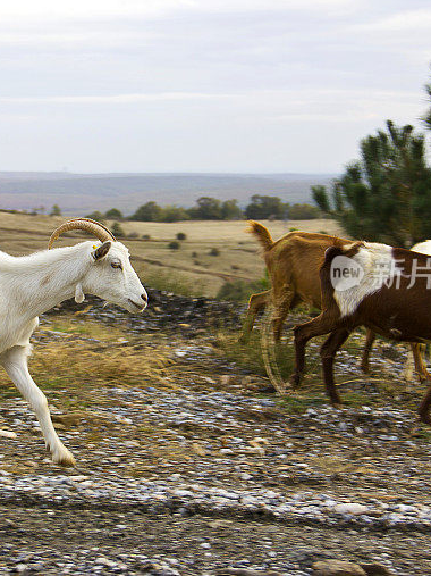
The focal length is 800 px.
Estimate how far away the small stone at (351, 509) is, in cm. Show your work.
Edge pixels: (333, 508), (368, 509)
True size ≈ 23.2 cm
Size in the image = √((368 − 333)² + (509 − 508)²) = 35 px
Distance = focal length × true size ÷ size in the image = 800 × 23.2 ÷ 35 = 530.3 cm
